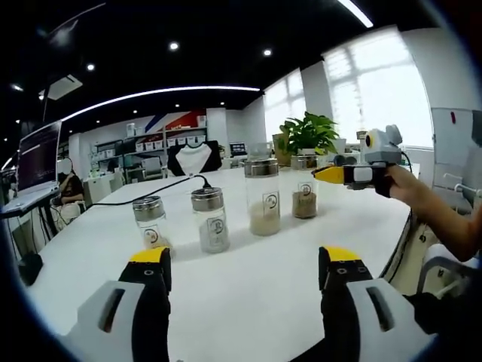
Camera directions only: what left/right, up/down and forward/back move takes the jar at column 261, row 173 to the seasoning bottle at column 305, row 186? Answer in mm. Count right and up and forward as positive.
+87, -23, +46
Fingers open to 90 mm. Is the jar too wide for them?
no
